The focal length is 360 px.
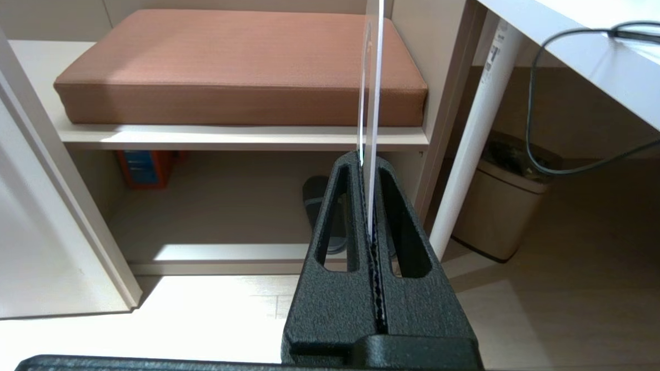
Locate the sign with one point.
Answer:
(373, 77)

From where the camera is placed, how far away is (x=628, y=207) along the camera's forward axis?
1.229m

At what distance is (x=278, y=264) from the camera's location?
94.5 cm

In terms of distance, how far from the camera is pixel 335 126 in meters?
0.724

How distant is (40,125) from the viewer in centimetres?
54.9

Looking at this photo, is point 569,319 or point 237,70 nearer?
point 237,70

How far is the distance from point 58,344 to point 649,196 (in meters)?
1.860

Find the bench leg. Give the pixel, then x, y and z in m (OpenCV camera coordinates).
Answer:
(470, 144), at (0.236, -0.069, 0.603)

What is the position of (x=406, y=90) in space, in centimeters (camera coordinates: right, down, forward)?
(14.5, -18.1, 68.2)

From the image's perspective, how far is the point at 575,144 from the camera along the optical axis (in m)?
1.408

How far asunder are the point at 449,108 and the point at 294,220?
562mm

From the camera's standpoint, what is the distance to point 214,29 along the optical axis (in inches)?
33.50

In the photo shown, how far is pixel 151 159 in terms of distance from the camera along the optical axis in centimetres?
101.2

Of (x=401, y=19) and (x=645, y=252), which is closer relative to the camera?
(x=401, y=19)

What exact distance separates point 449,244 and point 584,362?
409 millimetres

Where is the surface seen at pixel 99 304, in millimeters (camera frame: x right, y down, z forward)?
(-534, 275, 819)

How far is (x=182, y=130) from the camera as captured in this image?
2.280ft

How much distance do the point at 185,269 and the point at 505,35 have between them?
87.5 centimetres

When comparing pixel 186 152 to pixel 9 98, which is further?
pixel 186 152
